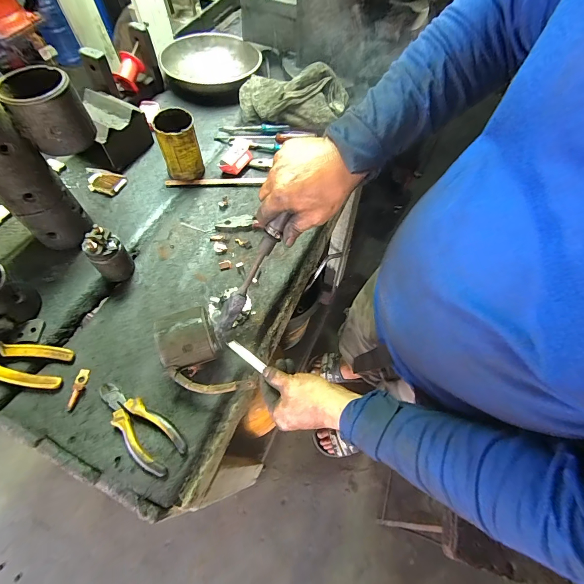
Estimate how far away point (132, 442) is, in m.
0.418
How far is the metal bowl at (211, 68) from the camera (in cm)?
80.1
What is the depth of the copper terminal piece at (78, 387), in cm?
45.1
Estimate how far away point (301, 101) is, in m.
0.659
